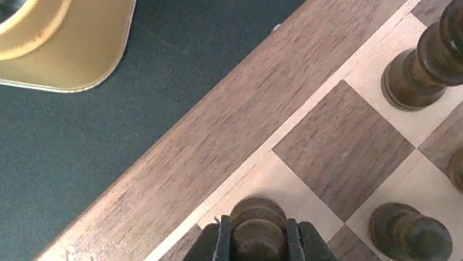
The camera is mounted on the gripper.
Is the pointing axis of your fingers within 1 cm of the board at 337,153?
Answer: Nope
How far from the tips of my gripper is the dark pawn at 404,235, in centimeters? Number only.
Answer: 3.4
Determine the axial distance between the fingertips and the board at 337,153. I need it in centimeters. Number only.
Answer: 3.1
